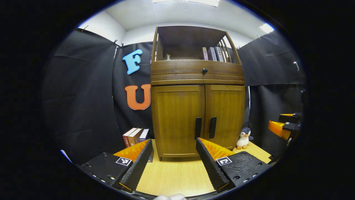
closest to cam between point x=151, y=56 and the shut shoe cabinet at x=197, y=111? the shut shoe cabinet at x=197, y=111
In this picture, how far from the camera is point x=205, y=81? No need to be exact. 41 centimeters
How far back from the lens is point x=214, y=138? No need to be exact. 45 centimeters
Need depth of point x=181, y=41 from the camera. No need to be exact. 63 centimeters
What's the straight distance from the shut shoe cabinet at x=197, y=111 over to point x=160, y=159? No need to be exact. 47 centimeters
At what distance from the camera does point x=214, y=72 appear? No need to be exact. 41 centimeters
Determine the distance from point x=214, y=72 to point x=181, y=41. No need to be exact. 51 centimeters
